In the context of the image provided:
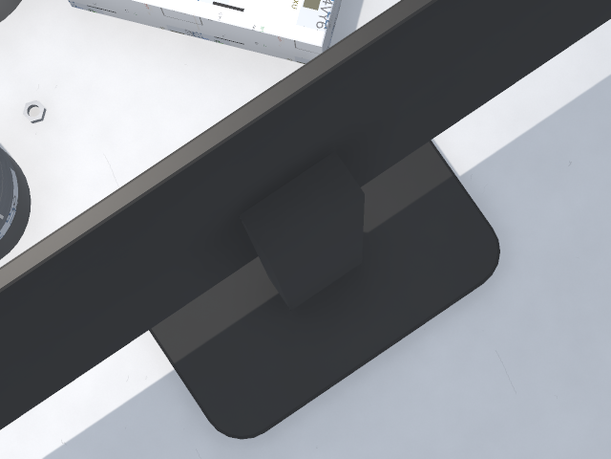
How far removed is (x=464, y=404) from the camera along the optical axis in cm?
100.7

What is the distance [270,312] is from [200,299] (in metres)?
0.05

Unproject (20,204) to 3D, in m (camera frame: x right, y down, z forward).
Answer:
(-0.181, -0.016, 1.002)

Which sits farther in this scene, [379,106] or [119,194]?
[379,106]

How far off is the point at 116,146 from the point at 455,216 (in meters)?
0.23

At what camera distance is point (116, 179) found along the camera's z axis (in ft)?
3.39

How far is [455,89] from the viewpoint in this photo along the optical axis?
2.660 ft

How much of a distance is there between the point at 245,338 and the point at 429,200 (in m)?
0.15

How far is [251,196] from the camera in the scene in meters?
0.73

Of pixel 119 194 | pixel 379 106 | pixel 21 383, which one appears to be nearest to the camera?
pixel 119 194

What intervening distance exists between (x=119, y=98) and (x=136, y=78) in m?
0.02

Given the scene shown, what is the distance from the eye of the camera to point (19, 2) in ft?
3.45

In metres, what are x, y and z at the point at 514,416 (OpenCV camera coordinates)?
(0.133, 0.119, 1.005)

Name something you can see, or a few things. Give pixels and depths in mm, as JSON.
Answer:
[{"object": "nut", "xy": [30, 107], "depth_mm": 1040}]

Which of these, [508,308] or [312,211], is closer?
[312,211]

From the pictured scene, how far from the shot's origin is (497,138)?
40.57 inches

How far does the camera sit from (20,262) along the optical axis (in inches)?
23.35

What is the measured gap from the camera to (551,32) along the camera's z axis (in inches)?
32.92
